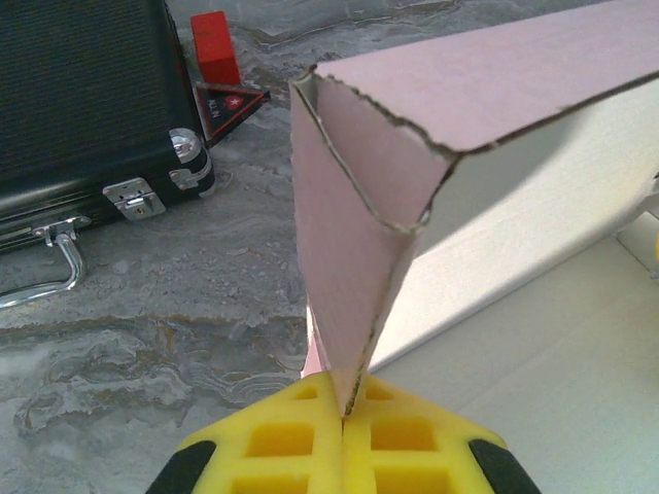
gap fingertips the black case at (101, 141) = 0.233m
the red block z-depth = 0.327m
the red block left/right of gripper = left
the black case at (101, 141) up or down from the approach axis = up
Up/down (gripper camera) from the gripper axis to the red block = up
